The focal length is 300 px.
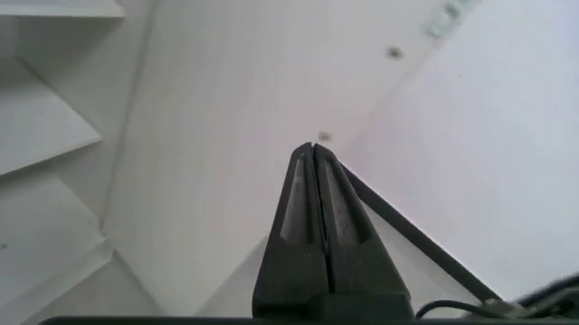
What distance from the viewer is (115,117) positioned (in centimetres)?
38.7

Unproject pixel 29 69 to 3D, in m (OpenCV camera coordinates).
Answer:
(-0.355, -0.135, 0.398)

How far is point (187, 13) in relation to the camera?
0.306m

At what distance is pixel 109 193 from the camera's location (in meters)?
0.465

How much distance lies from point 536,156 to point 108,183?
67.5 centimetres

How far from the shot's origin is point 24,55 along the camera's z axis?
0.390 meters

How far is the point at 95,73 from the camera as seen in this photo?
14.38 inches

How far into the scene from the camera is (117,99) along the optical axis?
1.227 ft

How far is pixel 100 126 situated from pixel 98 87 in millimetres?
57

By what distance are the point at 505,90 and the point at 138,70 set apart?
509mm

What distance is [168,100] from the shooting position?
14.26 inches

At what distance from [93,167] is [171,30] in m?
0.256

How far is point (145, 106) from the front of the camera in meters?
0.372

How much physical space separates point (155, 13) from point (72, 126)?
7.63 inches

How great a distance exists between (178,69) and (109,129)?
0.143 meters

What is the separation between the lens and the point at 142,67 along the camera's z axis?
1.137 ft

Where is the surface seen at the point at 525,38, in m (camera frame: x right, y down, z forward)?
(0.336, -0.183, 0.406)

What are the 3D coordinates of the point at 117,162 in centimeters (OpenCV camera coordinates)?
(-25.1, -0.6, 42.9)
